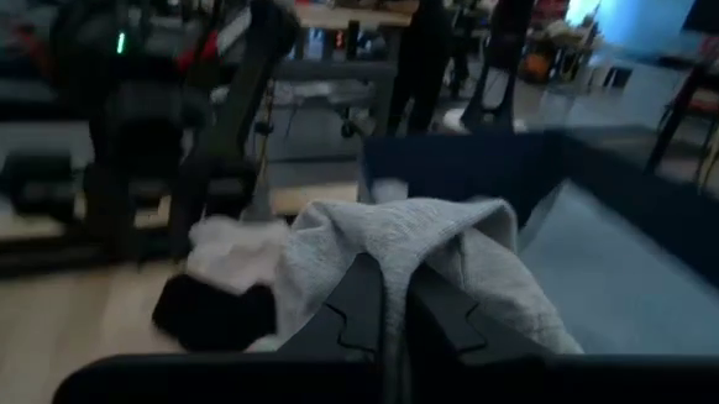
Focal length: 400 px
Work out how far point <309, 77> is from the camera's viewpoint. about 94.9 in
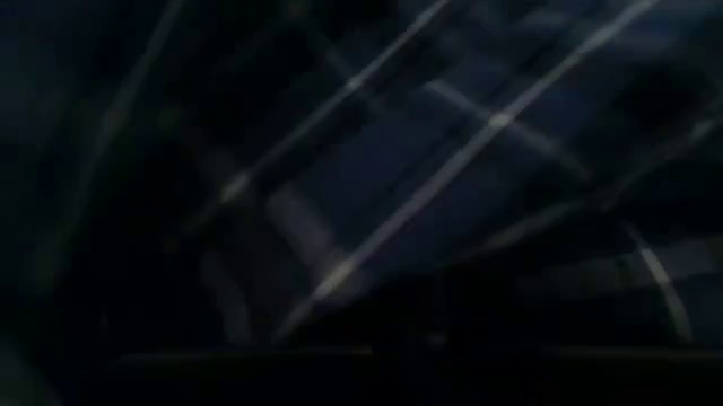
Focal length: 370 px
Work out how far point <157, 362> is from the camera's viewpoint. about 1.4 in
